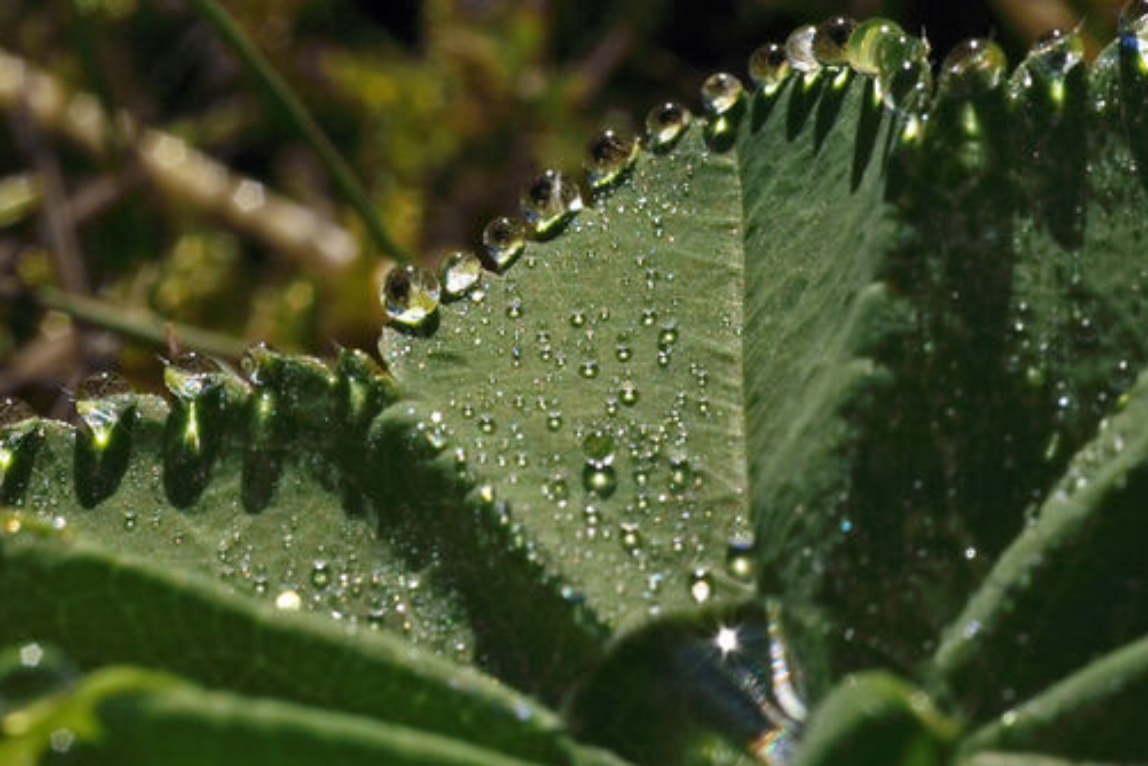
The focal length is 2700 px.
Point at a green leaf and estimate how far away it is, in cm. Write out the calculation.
Pixel: (585, 418)
Edge pixels: (507, 670), (695, 124)
Size in pixels = √((695 - 507)² + (670 - 124)²) = 577 px
True size ≈ 3.1 cm
Depth = focal length · true size / size in pixels = 2700 · 3.1 / 577 = 14.5 cm
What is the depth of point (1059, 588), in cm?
12.7
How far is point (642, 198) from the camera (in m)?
0.15
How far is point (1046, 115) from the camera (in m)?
0.14
